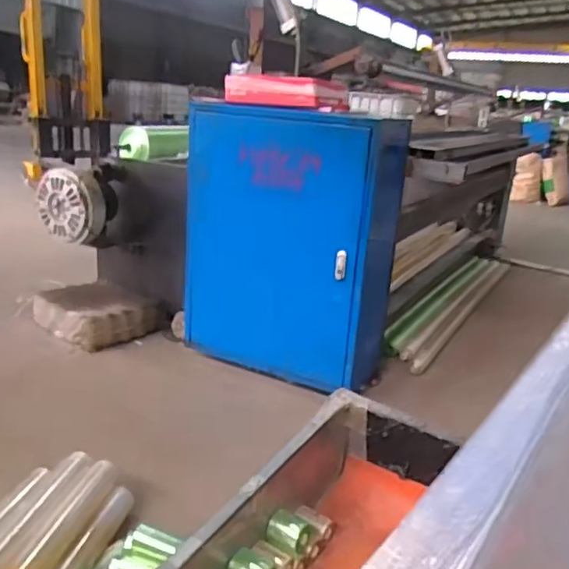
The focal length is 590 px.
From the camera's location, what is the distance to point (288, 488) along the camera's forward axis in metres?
1.158

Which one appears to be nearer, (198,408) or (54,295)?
(198,408)

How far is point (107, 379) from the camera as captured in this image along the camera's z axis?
77.87 inches

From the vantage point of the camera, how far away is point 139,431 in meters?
1.779

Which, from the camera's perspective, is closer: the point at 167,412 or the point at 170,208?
the point at 167,412

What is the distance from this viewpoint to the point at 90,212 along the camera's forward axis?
219.1 cm

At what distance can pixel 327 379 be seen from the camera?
193.3 centimetres

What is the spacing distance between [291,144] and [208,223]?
40.6 cm

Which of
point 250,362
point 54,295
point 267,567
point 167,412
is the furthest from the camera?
point 54,295

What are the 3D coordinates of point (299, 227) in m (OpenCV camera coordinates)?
(0.048, -0.177, 1.835)

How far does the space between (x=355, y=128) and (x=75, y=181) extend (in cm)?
107.7

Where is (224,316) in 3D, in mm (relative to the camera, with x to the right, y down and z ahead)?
(-213, 114, 2083)

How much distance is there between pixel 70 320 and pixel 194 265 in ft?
1.868

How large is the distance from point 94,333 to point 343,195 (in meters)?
1.076

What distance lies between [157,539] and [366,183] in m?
1.062

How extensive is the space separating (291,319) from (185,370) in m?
0.431

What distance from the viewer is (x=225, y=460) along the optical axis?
168.0 cm

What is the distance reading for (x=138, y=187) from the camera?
258.3cm

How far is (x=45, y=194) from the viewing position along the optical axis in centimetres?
226.6

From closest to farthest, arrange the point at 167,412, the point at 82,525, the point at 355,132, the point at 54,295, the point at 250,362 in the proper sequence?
the point at 82,525, the point at 355,132, the point at 167,412, the point at 250,362, the point at 54,295

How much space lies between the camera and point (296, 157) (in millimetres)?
1752

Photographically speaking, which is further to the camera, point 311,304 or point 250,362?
point 250,362

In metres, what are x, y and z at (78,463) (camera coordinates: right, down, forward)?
(-0.480, 0.416, 1.373)
